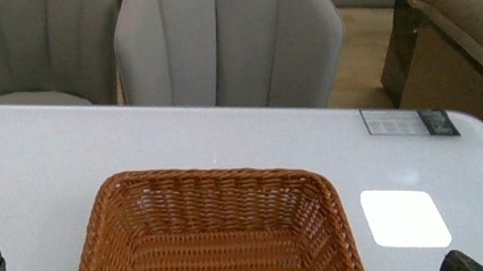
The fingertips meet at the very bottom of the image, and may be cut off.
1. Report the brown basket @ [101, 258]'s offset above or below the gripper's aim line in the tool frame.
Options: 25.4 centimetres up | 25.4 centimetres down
25.4 centimetres down
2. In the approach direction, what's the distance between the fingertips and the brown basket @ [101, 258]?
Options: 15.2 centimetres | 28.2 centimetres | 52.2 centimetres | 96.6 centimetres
28.2 centimetres
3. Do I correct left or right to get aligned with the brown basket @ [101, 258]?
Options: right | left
left
